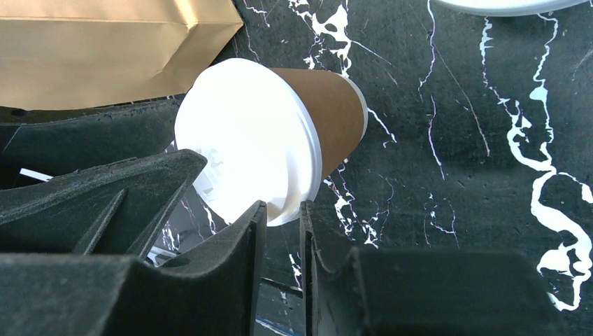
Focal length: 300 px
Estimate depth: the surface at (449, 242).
Around 20.8cm
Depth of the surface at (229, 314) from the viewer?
Around 7.6cm
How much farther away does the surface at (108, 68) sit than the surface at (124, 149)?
Around 4.2cm
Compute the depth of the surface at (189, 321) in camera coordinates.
Around 5.5cm
